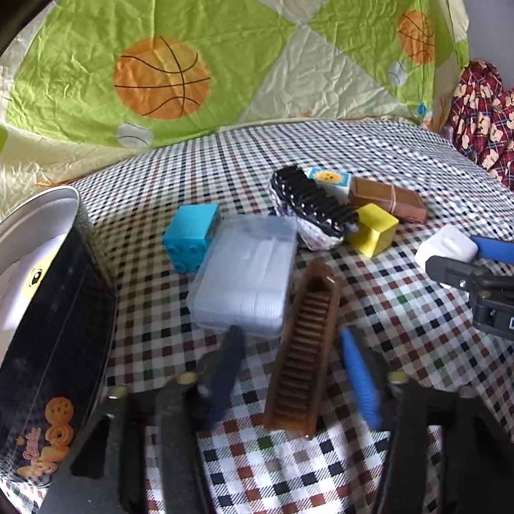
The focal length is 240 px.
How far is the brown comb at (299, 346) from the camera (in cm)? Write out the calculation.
Actual size: about 2.5 cm
Edge pixels: (280, 342), (331, 353)
Size in the image = sqrt((331 - 280)^2 + (353 - 342)^2) = 52 px
Depth = focal length * actual size / size in the image = 240 * 2.5 / 52 = 11.5 cm
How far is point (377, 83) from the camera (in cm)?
38.5
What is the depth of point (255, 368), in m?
0.118
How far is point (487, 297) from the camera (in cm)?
8.9
